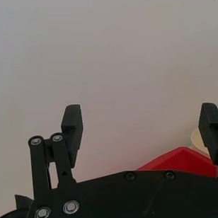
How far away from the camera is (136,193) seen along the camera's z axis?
4.25 inches

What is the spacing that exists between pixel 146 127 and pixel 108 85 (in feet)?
0.424

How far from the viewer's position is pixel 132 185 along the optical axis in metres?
0.111

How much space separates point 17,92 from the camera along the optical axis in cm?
38.4

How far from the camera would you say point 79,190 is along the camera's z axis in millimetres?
112

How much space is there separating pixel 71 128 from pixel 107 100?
30.8 cm

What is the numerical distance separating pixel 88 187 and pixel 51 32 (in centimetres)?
31.1

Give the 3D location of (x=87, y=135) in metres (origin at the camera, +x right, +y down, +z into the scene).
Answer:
(-0.034, 0.041, 0.465)

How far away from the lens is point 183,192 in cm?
10.6

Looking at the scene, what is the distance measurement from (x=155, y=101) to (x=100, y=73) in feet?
0.449

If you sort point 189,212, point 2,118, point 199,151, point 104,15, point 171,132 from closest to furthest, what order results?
1. point 189,212
2. point 2,118
3. point 104,15
4. point 199,151
5. point 171,132

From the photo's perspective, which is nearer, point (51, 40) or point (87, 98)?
point (51, 40)

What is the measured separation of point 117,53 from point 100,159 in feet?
0.607

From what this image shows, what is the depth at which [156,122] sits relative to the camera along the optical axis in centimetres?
54.6

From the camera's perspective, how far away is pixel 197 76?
576 mm

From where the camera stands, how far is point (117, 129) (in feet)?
1.632

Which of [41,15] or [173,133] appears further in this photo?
[173,133]

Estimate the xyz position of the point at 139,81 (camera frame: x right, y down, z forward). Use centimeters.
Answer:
(5.4, -4.9, 49.3)

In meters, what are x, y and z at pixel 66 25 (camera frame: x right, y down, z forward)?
(-0.060, -0.117, 0.393)

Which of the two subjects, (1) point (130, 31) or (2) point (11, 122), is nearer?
(2) point (11, 122)

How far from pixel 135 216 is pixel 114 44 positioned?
1.217 ft

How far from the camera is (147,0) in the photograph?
0.454m

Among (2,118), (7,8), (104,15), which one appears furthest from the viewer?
(104,15)
